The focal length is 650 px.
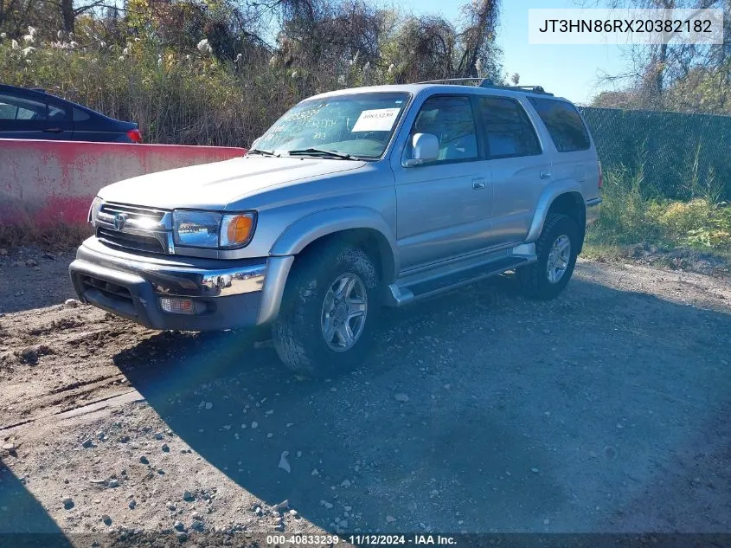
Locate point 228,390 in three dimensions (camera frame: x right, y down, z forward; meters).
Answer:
(-0.85, 0.73, 4.04)

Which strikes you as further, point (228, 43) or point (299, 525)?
point (228, 43)

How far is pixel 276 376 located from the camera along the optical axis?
14.0 ft

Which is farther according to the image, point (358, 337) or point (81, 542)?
point (358, 337)

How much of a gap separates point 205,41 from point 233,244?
37.3ft

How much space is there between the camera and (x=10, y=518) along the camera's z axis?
283cm

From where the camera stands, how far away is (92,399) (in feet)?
12.7

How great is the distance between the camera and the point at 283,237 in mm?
3717

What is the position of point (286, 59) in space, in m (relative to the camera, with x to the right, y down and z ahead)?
(-1.92, -5.24, 15.80)

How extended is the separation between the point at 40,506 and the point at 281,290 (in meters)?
1.58

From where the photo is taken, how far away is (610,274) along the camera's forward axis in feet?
25.2

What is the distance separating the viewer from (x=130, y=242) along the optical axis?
13.0 ft

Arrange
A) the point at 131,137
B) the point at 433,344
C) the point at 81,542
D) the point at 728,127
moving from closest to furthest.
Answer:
the point at 81,542 → the point at 433,344 → the point at 131,137 → the point at 728,127

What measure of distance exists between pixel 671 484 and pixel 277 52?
15764 millimetres

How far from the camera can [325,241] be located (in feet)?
13.3

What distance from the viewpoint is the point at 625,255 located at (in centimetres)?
885

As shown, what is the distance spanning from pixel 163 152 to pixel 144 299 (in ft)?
15.4

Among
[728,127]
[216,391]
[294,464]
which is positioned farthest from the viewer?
[728,127]

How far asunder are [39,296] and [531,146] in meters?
4.56

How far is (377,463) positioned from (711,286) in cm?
572

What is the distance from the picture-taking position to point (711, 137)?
12977mm

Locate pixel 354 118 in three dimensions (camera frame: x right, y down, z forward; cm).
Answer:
(-9, -118, 490)

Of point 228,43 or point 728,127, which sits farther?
point 228,43
